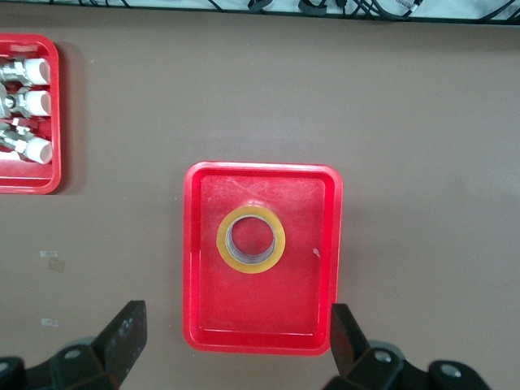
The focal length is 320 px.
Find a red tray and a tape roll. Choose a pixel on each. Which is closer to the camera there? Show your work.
Red tray: pixel (273, 310), depth ~ 57.0 cm
Tape roll: pixel (246, 263), depth ~ 51.7 cm
Compare the depths: 51.7 < 57.0
Closer: tape roll
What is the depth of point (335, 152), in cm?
54.7
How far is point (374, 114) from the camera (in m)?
0.54
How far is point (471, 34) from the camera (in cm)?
52.5
